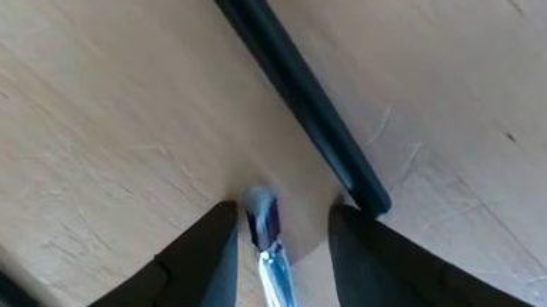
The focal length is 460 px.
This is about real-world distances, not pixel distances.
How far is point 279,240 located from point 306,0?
4.9 cm

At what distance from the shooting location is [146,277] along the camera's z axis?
0.069 metres

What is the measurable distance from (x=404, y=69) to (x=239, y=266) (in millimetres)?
55

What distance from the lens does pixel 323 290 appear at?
0.108 metres

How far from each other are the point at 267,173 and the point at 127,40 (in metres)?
0.036

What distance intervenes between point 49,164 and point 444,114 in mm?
78

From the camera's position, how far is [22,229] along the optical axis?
96mm

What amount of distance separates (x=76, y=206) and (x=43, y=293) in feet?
0.088

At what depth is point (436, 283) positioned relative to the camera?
0.227 feet

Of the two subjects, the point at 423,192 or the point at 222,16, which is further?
the point at 423,192

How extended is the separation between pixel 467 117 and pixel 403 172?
0.016m

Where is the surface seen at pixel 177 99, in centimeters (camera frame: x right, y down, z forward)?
(-1.8, -1.0, 8.5)

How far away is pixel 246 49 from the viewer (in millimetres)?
82

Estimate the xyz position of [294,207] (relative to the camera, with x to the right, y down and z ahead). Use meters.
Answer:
(0.004, 0.011, 0.097)

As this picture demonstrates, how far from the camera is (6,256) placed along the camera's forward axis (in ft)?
0.324

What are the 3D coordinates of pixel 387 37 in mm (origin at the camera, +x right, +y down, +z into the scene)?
(20, -21, 84)

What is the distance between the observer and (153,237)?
98mm

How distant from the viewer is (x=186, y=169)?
9.0 centimetres

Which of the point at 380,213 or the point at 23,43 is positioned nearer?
the point at 23,43

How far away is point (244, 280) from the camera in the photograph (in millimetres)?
107
